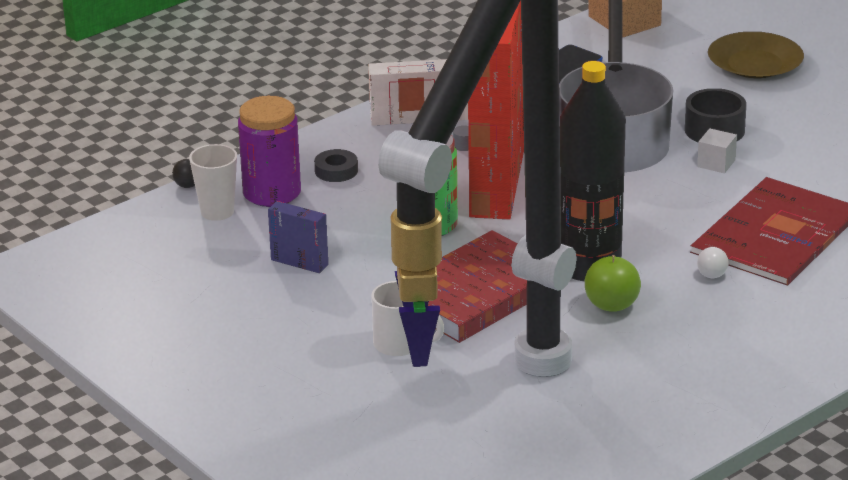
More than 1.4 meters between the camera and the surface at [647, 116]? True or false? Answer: true
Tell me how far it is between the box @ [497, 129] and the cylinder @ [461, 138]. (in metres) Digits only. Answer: 0.24
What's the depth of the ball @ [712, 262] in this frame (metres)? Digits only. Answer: 3.30
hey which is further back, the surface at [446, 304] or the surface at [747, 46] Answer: surface at [747, 46]
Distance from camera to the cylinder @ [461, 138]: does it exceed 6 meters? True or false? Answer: false
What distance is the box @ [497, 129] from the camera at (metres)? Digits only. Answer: 3.39
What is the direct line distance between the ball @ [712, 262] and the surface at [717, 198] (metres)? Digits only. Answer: 0.23
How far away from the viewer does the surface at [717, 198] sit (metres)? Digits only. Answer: 3.50
